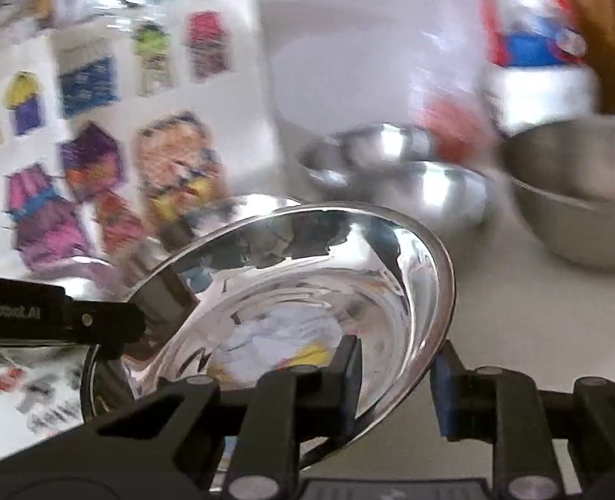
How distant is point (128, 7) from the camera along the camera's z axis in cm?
37.2

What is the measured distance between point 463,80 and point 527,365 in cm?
28.1

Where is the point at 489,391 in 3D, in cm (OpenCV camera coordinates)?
(3.7, 3.0, 9.0)

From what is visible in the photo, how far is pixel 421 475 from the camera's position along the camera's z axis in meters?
0.187

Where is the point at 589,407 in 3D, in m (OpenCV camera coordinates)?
(0.049, 0.029, 0.070)

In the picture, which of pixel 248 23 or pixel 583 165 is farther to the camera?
pixel 248 23

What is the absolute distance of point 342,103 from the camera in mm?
480

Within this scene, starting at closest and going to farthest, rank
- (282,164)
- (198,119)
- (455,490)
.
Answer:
1. (455,490)
2. (198,119)
3. (282,164)

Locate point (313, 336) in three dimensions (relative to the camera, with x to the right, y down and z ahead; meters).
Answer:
(0.002, 0.036, 0.198)

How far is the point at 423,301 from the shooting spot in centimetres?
16.6

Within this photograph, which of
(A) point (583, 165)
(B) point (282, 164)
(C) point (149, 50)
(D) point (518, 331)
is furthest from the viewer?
(B) point (282, 164)

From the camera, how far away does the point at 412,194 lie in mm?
349

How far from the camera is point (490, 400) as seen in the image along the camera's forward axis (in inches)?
3.48

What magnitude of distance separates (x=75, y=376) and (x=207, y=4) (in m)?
0.334

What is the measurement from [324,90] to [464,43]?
0.489 feet

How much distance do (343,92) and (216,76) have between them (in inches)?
5.28

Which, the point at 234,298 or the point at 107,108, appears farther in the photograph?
the point at 107,108

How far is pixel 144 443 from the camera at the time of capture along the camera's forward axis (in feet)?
0.225

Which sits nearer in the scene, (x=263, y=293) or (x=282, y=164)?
(x=263, y=293)

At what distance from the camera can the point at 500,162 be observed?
29.5 cm

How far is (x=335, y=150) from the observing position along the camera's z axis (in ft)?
1.533

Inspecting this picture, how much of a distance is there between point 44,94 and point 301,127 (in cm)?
26.1

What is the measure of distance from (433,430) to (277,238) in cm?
11.8
